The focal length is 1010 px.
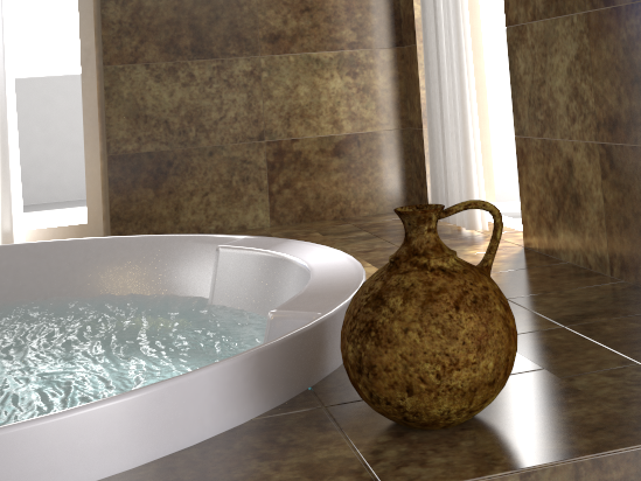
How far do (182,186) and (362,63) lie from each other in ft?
2.98

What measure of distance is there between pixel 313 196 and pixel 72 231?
0.98m

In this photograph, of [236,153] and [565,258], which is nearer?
[565,258]

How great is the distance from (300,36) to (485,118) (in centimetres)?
86

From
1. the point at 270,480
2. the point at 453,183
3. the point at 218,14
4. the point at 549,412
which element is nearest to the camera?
the point at 270,480

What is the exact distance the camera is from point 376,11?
14.2ft

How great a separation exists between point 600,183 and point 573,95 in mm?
267

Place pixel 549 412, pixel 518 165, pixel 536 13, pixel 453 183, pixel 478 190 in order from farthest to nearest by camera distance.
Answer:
1. pixel 453 183
2. pixel 478 190
3. pixel 518 165
4. pixel 536 13
5. pixel 549 412

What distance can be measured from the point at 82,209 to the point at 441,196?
2828 mm

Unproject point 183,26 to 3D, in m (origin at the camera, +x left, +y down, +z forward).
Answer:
(0.57, -0.88, 4.18)

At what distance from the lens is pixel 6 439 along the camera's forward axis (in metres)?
1.25

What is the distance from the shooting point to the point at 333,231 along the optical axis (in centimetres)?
406

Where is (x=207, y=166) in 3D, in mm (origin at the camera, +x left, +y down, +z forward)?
(467, -307, 4280)

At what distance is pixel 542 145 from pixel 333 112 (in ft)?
4.79

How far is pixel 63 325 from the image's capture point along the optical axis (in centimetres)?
243

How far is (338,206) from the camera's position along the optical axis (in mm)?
4415

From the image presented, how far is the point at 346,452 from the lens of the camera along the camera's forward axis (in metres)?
1.31

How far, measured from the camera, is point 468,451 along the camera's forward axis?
1.27m

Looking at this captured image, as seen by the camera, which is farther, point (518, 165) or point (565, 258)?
point (518, 165)

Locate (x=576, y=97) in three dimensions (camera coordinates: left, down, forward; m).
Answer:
(-0.72, -0.39, 2.79)

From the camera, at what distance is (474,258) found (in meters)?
3.20

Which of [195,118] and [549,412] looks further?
[195,118]

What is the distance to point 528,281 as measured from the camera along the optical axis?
2.78 metres
